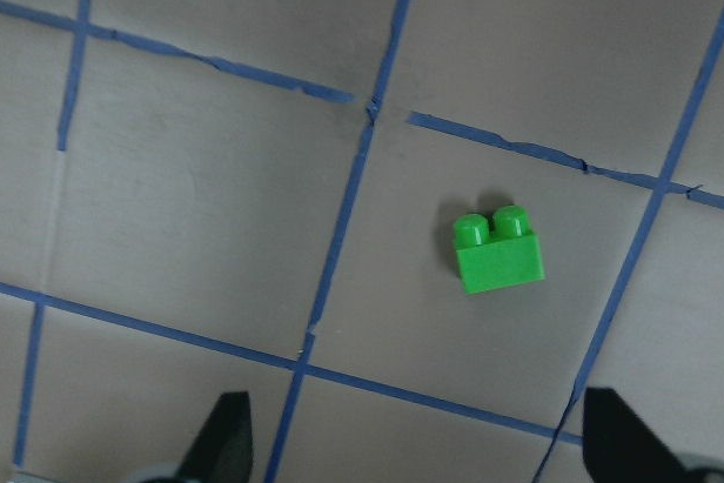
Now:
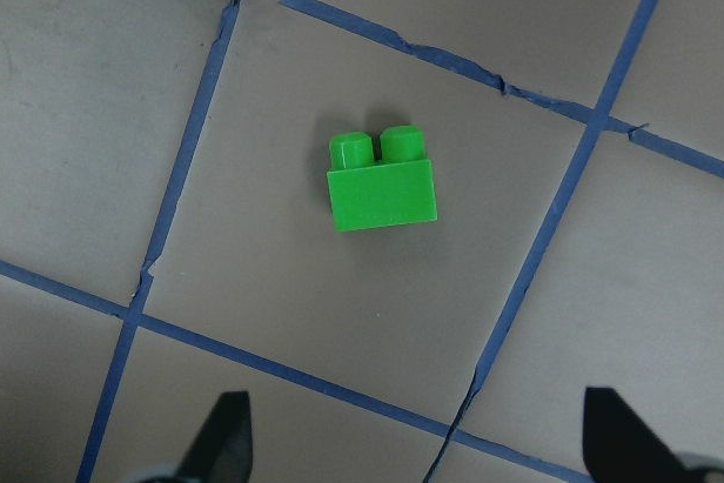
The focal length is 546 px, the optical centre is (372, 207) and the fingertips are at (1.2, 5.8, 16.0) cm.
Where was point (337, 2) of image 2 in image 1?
[451, 117]
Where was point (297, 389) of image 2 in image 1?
[432, 411]
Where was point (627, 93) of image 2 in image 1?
[683, 163]
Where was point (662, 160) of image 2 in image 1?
[714, 211]
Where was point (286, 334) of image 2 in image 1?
[422, 371]
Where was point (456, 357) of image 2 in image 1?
[558, 377]
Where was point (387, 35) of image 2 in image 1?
[491, 138]
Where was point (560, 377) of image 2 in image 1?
[639, 385]
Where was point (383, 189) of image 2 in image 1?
[501, 259]
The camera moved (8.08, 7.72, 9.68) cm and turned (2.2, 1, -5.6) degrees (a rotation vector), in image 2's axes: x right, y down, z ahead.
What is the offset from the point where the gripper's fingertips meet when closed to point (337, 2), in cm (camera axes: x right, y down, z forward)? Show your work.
Match in image 1: (451, 117)
Lens distortion: small
With the camera's turn undone = (451, 117) rotated by (-2.2, -1, 5.6) degrees = (448, 146)
Shift in y = 146 − 2 = 144 px
Pixels from centre = 146 − 207 = -61 px
Depth = (focal length × move down − pixels from centre × move ahead) / shift = (546 × 7.72 − (-61) × 9.68) / 144 = (4215.12 − (-590.48)) / 144 = 4805.6 / 144 = 33.4 cm
Right of the camera = (x − centre x) × depth / focal length = (337 − 372) × 33.4 / 546 = -2.1 cm
Down from the camera = (y − centre y) × depth / focal length = (2 − 207) × 33.4 / 546 = -12.5 cm
Offset = (right, down, depth) − fingertips = (-2.1, -12.5, 33.4) − (1.2, 5.8, 16.0) = (-3.3, -18.3, 17.4) cm
Between the fingers? no
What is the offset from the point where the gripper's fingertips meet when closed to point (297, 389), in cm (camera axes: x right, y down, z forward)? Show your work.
Match in image 1: (432, 411)
Lens distortion: small
With the camera's turn undone = (432, 411) rotated by (-2.2, -1, 5.6) degrees = (402, 439)
Shift in x = 402 − 297 = 105 px
Pixels from centre = 402 − 372 = 30 px
Depth = (focal length × move right − pixels from centre × move ahead) / shift = (546 × 8.08 − 30 × 9.68) / 105 = (4411.68 − 290.4) / 105 = 4121.28 / 105 = 39.3 cm
Right of the camera = (x − centre x) × depth / focal length = (297 − 372) × 39.3 / 546 = -5.4 cm
Down from the camera = (y − centre y) × depth / focal length = (389 − 207) × 39.3 / 546 = 13.1 cm
Offset = (right, down, depth) − fingertips = (-5.4, 13.1, 39.3) − (1.2, 5.8, 16.0) = (-6.6, 7.3, 23.3) cm
Between the fingers? no
